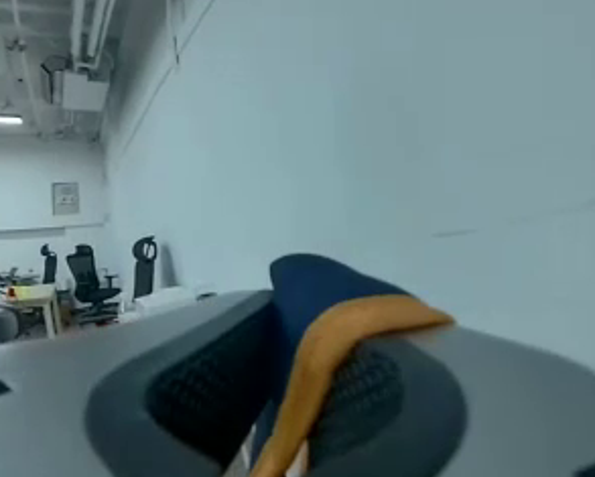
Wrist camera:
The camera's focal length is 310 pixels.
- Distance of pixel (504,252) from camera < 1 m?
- Yes.
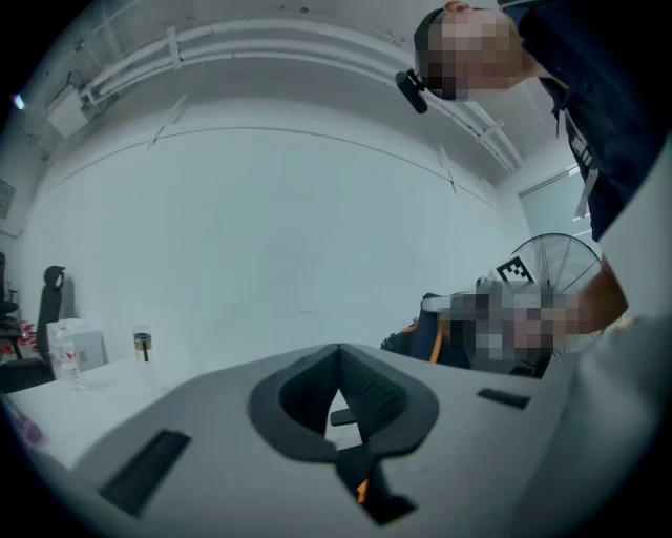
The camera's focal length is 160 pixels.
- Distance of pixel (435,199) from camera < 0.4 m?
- No.
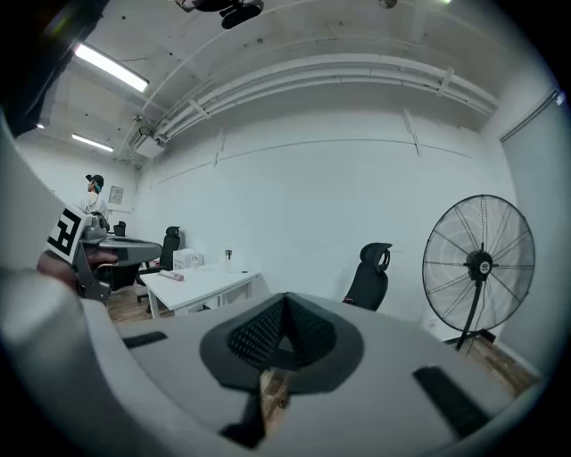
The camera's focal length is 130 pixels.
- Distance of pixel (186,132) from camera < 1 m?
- No.
